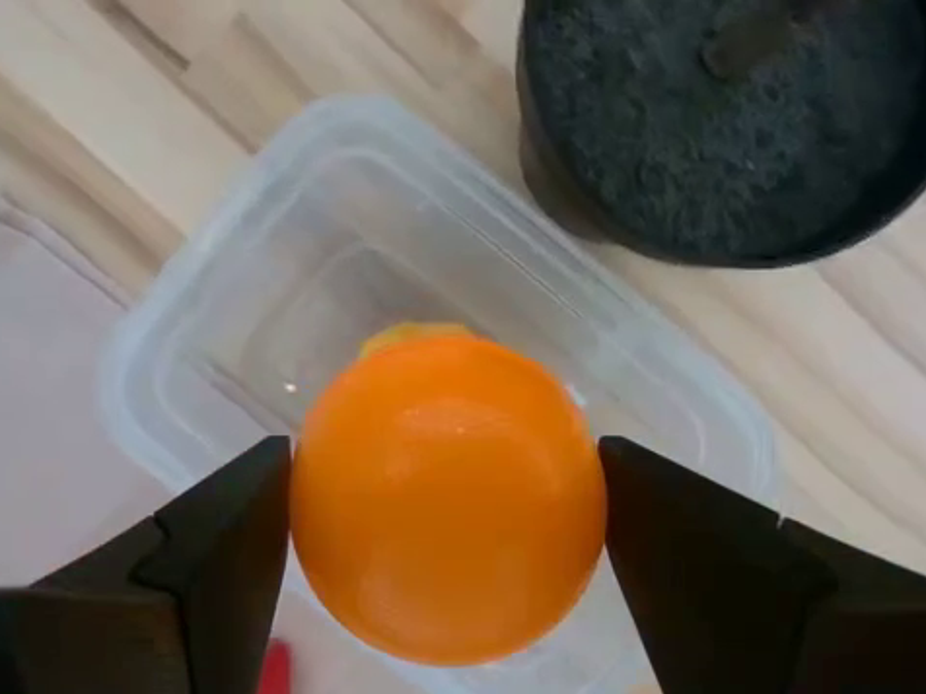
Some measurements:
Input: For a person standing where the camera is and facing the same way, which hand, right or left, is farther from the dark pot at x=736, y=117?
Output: left
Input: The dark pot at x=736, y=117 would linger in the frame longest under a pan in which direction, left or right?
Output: right
